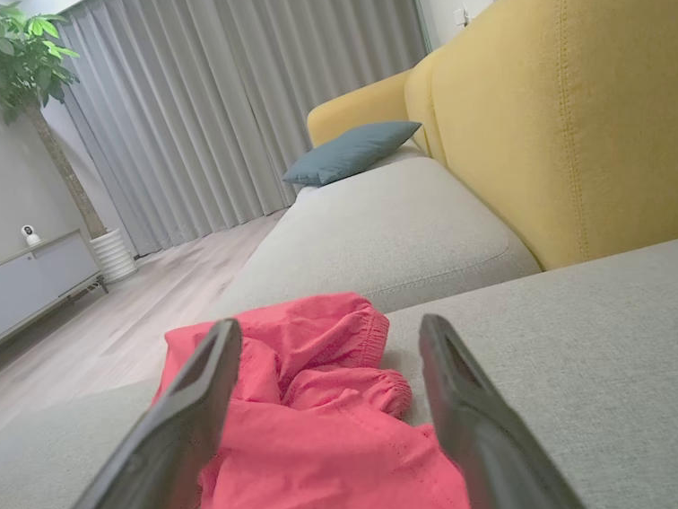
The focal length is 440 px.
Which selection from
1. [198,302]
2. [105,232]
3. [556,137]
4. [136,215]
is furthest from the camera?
[136,215]

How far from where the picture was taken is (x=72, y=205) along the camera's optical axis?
348.8 centimetres

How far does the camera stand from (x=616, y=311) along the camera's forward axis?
331 millimetres

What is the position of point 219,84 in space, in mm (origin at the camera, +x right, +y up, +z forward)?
(-965, 1355, 3654)

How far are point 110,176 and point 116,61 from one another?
0.945 m

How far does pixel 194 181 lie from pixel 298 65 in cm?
130.3

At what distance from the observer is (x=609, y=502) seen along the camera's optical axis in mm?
193

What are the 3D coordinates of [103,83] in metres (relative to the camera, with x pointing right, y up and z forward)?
(-1.955, 1.412, 3.719)

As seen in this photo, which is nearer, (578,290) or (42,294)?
(578,290)

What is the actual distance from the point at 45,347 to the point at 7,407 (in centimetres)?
69.5

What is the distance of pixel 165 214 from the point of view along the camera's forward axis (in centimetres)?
400.7

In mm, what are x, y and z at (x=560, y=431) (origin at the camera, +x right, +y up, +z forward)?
(122, -97, 237)

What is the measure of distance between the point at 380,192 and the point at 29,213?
2973 mm

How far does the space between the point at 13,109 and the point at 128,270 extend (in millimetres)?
1347

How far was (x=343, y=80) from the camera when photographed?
3.578 m

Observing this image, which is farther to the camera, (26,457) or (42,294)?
(42,294)

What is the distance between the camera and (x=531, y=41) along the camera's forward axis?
537 millimetres

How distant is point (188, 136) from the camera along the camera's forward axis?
3790 millimetres

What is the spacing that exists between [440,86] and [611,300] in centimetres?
109.0

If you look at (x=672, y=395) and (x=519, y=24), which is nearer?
(x=672, y=395)

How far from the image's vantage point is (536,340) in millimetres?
323

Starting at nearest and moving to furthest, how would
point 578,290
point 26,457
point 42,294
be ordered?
point 578,290, point 26,457, point 42,294

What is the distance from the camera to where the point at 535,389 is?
0.274 m
